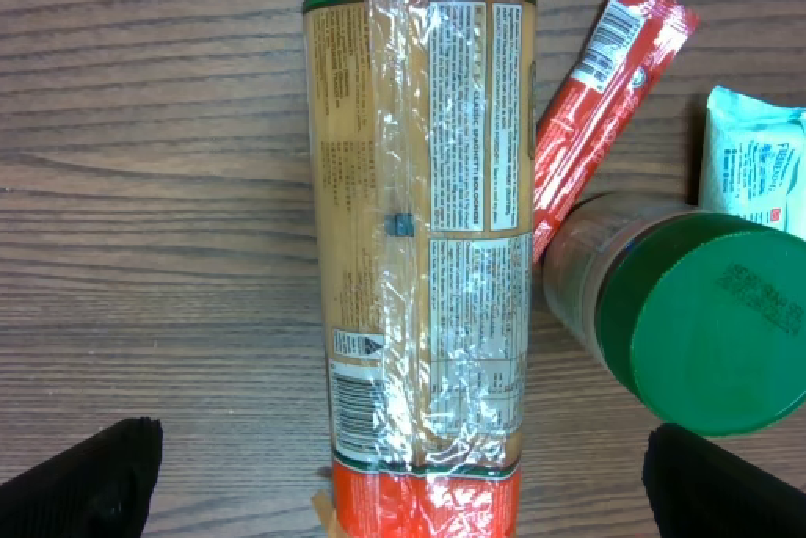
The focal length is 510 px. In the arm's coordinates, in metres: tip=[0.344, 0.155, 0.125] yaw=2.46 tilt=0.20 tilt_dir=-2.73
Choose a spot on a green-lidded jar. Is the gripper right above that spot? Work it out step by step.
Green-lidded jar: at (693, 294)
Where the gripper would land: (382, 291)
Gap right in the image ~ 0.086 m
Gap up in the image ~ 0.013 m
Image right, in the arm's axes = (cos(yaw), sin(yaw)) = (cos(2.46), sin(2.46)) = (-0.777, 0.630)
Image up, in the arm's axes = (-sin(yaw), cos(yaw)) = (-0.630, -0.777)
Move = gap right * image right + gap up * image up = 0.086 * (-0.777, 0.630) + 0.013 * (-0.630, -0.777) = (-0.075, 0.044) m
New position = tip + move = (0.344, 0.155) + (-0.075, 0.044) = (0.269, 0.199) m
Distance to move = sqrt((-0.075)**2 + 0.044**2) = 0.087 m
Lined up (within 0.02 m)? 0.087 >= 0.02, so no
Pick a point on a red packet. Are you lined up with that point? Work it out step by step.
Red packet: at (645, 29)
Where the gripper would land: (382, 291)
Gap right in the image ~ 0.102 m
Gap up in the image ~ 0.097 m
Image right, in the arm's axes = (cos(yaw), sin(yaw)) = (cos(2.46), sin(2.46)) = (-0.777, 0.630)
Image up, in the arm's axes = (-sin(yaw), cos(yaw)) = (-0.630, -0.777)
Move = gap right * image right + gap up * image up = 0.102 * (-0.777, 0.630) + 0.097 * (-0.630, -0.777) = (-0.140, -0.011) m
New position = tip + move = (0.344, 0.155) + (-0.140, -0.011) = (0.204, 0.144) m
Distance to move = sqrt((-0.140)**2 + (-0.011)**2) = 0.140 m
Lined up (within 0.02 m)? 0.140 >= 0.02, so no
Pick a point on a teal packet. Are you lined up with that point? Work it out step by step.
Teal packet: at (805, 167)
Where the gripper would land: (382, 291)
Gap right in the image ~ 0.163 m
Gap up in the image ~ 0.046 m
Image right, in the arm's axes = (cos(yaw), sin(yaw)) = (cos(2.46), sin(2.46)) = (-0.777, 0.630)
Image up, in the arm's axes = (-sin(yaw), cos(yaw)) = (-0.630, -0.777)
Move = gap right * image right + gap up * image up = 0.163 * (-0.777, 0.630) + 0.046 * (-0.630, -0.777) = (-0.156, 0.067) m
New position = tip + move = (0.344, 0.155) + (-0.156, 0.067) = (0.188, 0.222) m
Distance to move = sqrt((-0.156)**2 + 0.067**2) = 0.170 m
Lined up (within 0.02 m)? 0.170 >= 0.02, so no
